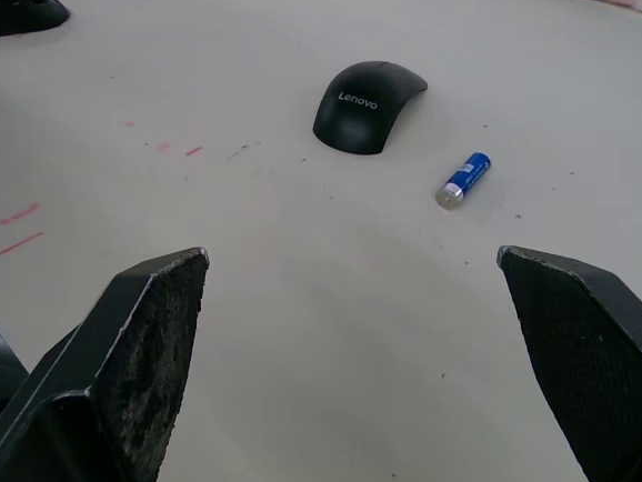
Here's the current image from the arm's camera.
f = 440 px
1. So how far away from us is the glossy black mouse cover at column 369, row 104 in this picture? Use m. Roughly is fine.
0.26
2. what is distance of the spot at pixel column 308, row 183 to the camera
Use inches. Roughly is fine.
10
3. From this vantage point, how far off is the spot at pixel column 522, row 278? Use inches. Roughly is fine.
4
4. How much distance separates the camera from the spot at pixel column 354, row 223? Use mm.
231
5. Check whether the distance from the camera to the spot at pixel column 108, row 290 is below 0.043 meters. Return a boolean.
False
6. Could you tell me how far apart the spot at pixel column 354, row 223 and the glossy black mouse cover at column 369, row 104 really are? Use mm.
82
